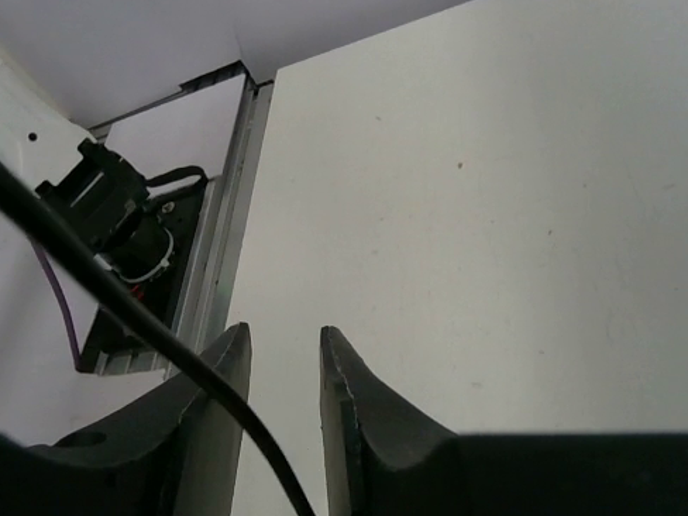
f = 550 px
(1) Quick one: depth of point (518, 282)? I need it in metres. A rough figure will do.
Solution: 0.38 metres
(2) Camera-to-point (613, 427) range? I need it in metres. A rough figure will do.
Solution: 0.31 metres
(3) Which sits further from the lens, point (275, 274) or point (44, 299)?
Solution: point (44, 299)
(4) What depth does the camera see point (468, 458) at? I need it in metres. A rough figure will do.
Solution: 0.03 metres
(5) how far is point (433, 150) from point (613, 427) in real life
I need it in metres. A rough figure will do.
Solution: 0.27 metres
